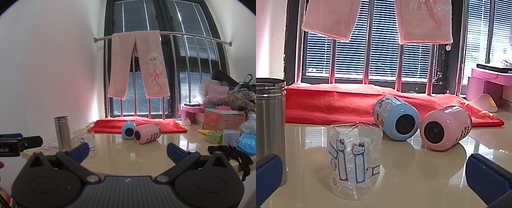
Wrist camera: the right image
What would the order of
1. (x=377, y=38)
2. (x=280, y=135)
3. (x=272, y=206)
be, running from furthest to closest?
(x=377, y=38), (x=280, y=135), (x=272, y=206)

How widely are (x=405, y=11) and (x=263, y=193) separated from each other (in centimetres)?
96.6

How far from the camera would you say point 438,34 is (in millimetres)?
1010

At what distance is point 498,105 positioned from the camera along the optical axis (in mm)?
1048

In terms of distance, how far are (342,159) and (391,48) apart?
84.6 centimetres

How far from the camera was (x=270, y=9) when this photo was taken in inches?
40.38

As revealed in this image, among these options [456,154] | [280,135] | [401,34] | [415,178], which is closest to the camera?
[280,135]

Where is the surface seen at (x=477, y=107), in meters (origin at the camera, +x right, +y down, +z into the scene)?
(0.345, 0.015, 1.018)

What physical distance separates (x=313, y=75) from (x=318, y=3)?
31.6 centimetres

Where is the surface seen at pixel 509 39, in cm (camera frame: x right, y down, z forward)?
(54.6, -27.4, 113.6)

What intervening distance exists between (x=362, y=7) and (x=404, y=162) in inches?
29.18

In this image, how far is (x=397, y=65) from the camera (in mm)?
1124

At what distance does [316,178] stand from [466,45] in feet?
3.17

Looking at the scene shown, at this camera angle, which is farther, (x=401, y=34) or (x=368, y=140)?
(x=401, y=34)

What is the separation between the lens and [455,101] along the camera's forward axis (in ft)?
3.48

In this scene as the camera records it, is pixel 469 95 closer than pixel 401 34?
No

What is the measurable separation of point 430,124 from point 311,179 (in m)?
0.26

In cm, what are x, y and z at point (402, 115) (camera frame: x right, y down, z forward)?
(3.9, 2.4, 59.9)

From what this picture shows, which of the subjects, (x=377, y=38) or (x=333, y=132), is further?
(x=377, y=38)

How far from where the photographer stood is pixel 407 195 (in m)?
0.39

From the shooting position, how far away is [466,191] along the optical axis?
40.6 cm

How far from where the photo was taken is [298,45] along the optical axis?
1.03 m

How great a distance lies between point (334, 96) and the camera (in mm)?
840
